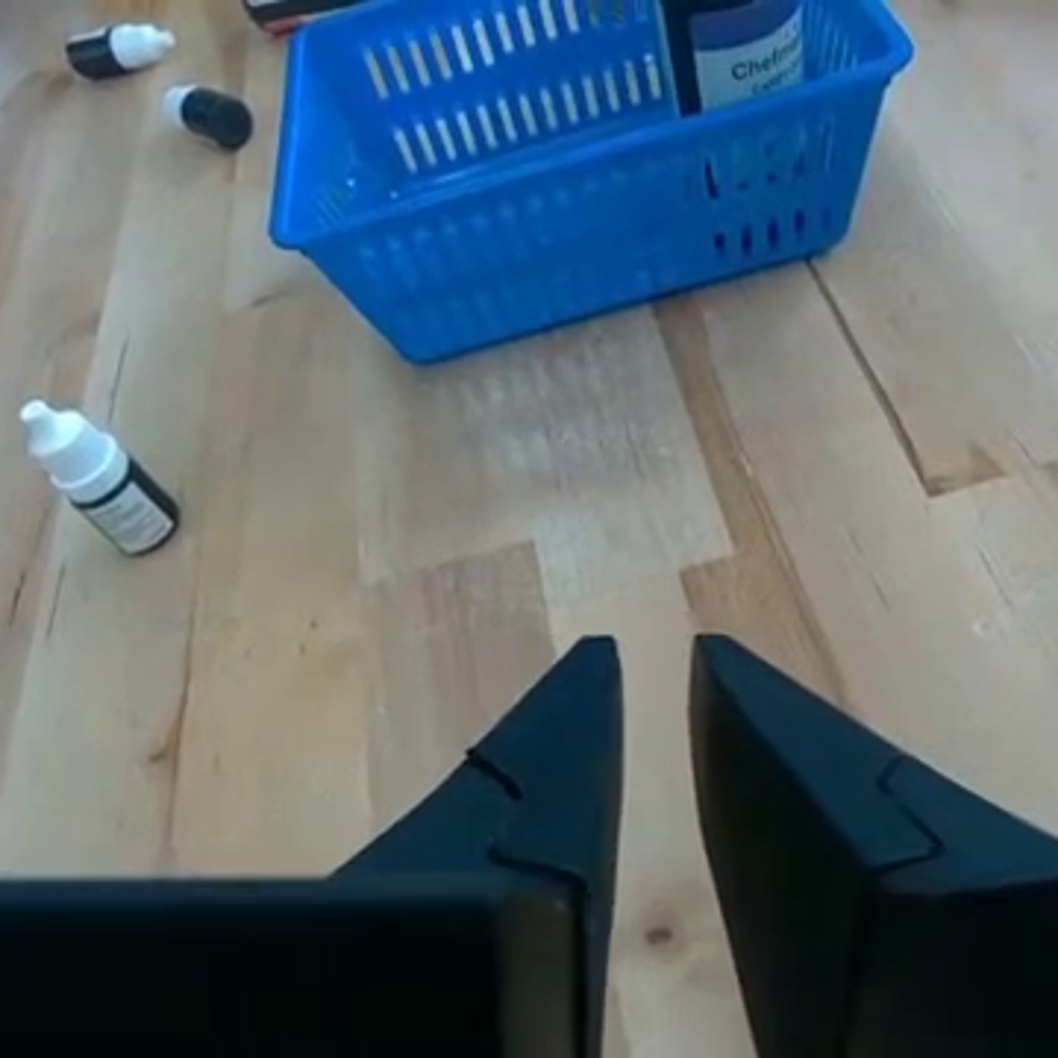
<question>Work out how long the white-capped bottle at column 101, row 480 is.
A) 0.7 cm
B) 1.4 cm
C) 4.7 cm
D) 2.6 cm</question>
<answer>C) 4.7 cm</answer>
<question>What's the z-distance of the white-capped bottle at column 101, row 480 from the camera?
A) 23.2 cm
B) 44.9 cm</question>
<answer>A) 23.2 cm</answer>
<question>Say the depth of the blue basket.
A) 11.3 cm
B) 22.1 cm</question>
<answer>B) 22.1 cm</answer>
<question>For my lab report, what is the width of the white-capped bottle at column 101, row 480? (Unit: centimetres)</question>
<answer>1.8 cm</answer>
